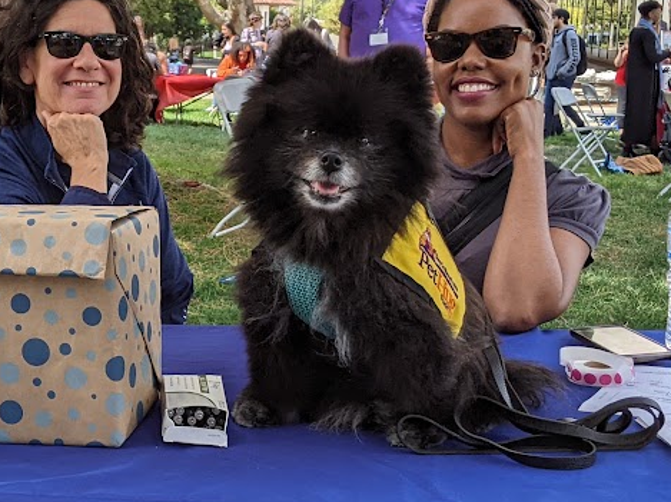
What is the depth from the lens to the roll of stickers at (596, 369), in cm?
189.5
